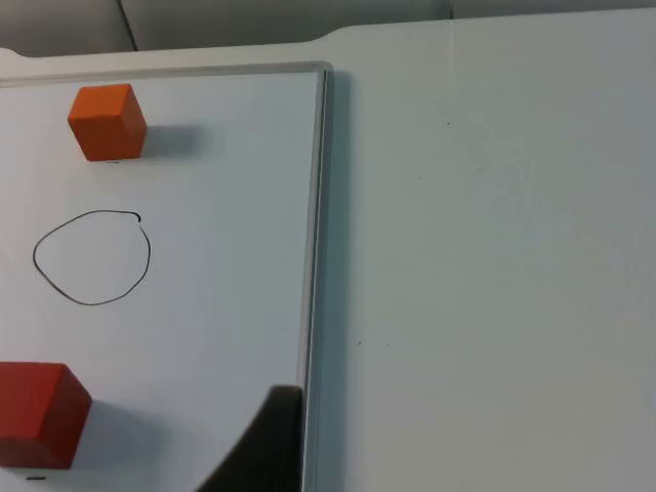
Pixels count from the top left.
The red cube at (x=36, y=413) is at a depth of 36 centimeters.
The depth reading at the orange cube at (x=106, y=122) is 56 centimeters.
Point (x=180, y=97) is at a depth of 65 centimeters.
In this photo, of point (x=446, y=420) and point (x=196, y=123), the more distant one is point (x=196, y=123).
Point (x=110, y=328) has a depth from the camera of 46 centimeters.
